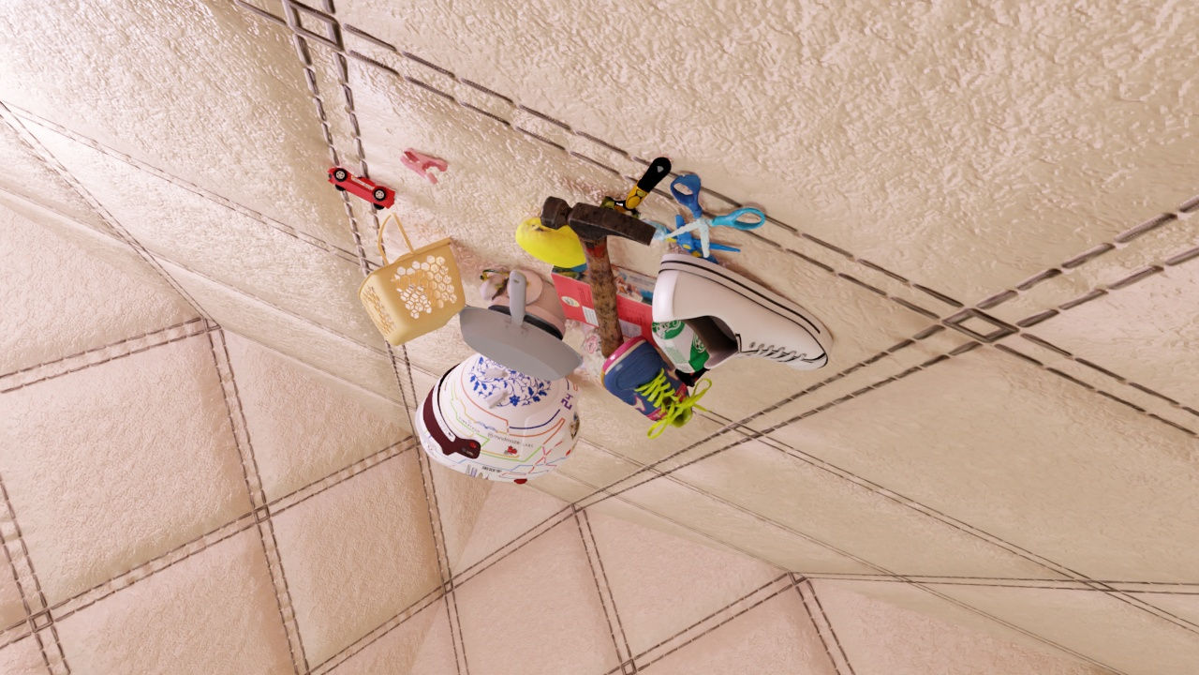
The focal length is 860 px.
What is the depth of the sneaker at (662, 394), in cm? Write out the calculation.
Edges: (622, 343), (689, 420)
Physical size across the line of sight: about 13.8 cm
Size in the image = sqrt((689 - 622)^2 + (420 - 343)^2) = 102 px
Distance = focal length * physical size / size in the image = 860 * 13.8 / 102 = 116.4 cm
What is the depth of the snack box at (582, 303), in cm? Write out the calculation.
Edges: (552, 282), (655, 282)
Physical size across the line of sight: about 13.4 cm
Size in the image = 655 - 552 = 103 px
Distance = focal length * physical size / size in the image = 860 * 13.4 / 103 = 111.9 cm
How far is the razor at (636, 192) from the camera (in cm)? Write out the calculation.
Edges: (603, 207), (668, 158)
Physical size across the line of sight: about 8.0 cm
Size in the image = sqrt((668 - 603)^2 + (207 - 158)^2) = 81 px
Distance = focal length * physical size / size in the image = 860 * 8.0 / 81 = 84.9 cm
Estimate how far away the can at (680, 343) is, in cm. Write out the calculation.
Edges: (653, 321), (694, 372)
Physical size across the line of sight: about 8.2 cm
Size in the image = sqrt((694 - 653)^2 + (372 - 321)^2) = 65 px
Distance = focal length * physical size / size in the image = 860 * 8.2 / 65 = 108.5 cm
